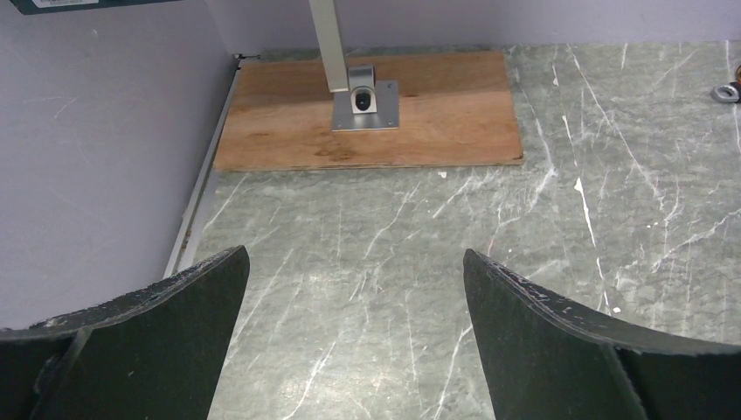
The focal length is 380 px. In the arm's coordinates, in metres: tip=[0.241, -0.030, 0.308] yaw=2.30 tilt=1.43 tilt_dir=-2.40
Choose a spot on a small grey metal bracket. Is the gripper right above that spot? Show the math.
Small grey metal bracket: at (382, 120)
Going straight down, the gripper lands at: (380, 372)
Offset right in the picture: about 0.005 m
Offset up in the picture: about 0.344 m
Picture right, in the arm's axes = (cos(yaw), sin(yaw)) = (cos(2.30), sin(2.30)) = (-0.666, 0.746)
Picture up, in the arm's axes = (-sin(yaw), cos(yaw)) = (-0.746, -0.666)
Move = offset right * picture right + offset up * picture up = 0.005 * (-0.666, 0.746) + 0.344 * (-0.746, -0.666) = (-0.260, -0.225) m
New position = tip + move = (0.241, -0.030) + (-0.260, -0.225) = (-0.019, -0.255) m
Distance to move = sqrt((-0.260)^2 + (-0.225)^2) = 0.344 m
Lined up (within 0.02 m)? 0.344 >= 0.02, so no
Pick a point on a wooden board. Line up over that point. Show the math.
Wooden board: at (456, 131)
Going straight down, the gripper lands at: (380, 372)
Offset right in the picture: about 0.112 m
Offset up in the picture: about 0.319 m
Picture right, in the arm's axes = (cos(yaw), sin(yaw)) = (cos(2.30), sin(2.30)) = (-0.666, 0.746)
Picture up, in the arm's axes = (-sin(yaw), cos(yaw)) = (-0.746, -0.666)
Move = offset right * picture right + offset up * picture up = 0.112 * (-0.666, 0.746) + 0.319 * (-0.746, -0.666) = (-0.313, -0.129) m
New position = tip + move = (0.241, -0.030) + (-0.313, -0.129) = (-0.072, -0.159) m
Distance to move = sqrt((-0.313)^2 + (-0.129)^2) = 0.339 m
Lined up before moving (within 0.02 m)? 0.339 >= 0.02, so no
